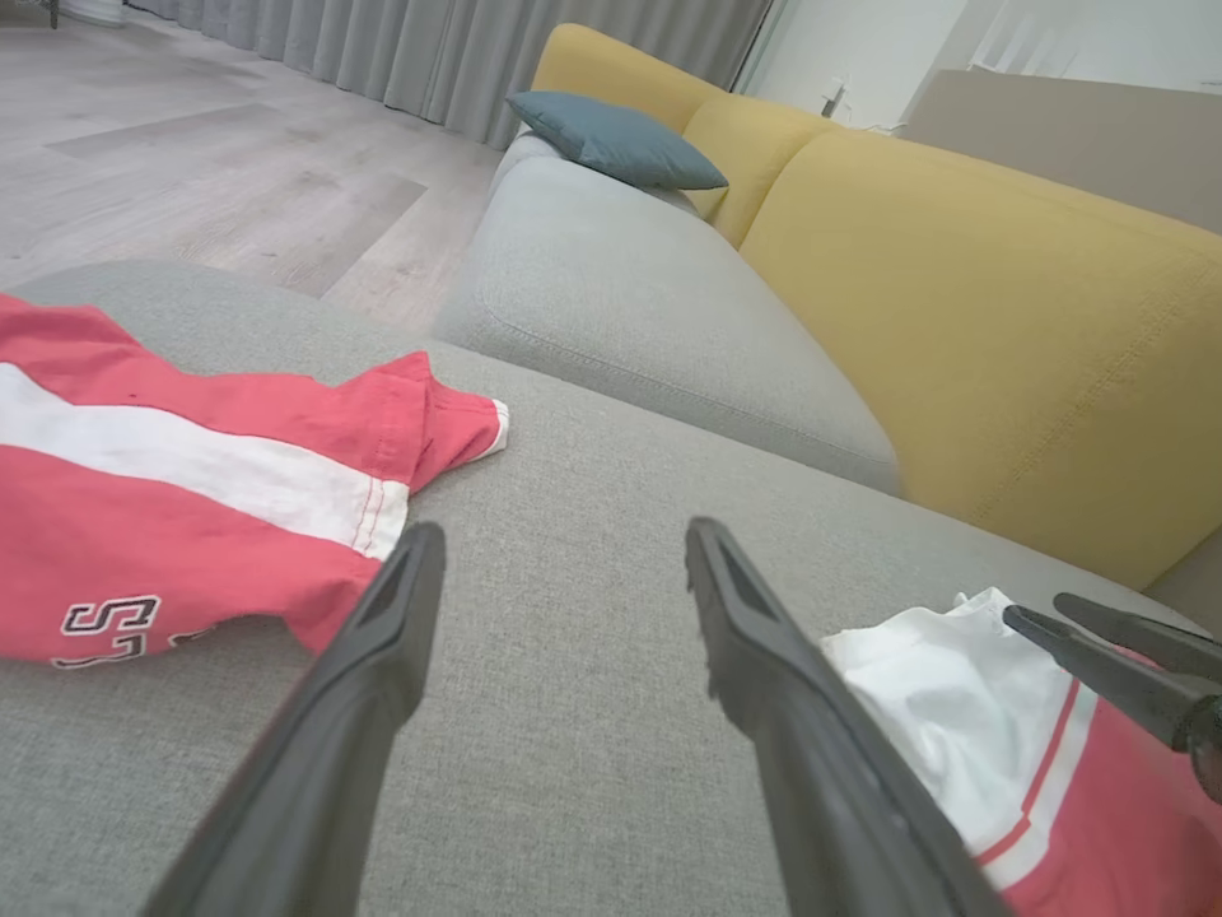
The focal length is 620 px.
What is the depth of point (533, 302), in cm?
65.0
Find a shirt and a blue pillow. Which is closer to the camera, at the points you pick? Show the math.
Shirt: pixel (956, 715), depth ≈ 26.5 cm
Blue pillow: pixel (620, 139), depth ≈ 156.5 cm
Compare the depths: 26.5 < 156.5
Answer: shirt
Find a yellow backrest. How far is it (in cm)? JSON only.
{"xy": [1021, 331], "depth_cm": 68.4}
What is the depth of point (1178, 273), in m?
0.57
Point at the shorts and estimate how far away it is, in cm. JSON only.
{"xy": [1, 434], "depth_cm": 19.4}
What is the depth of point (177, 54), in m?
2.48
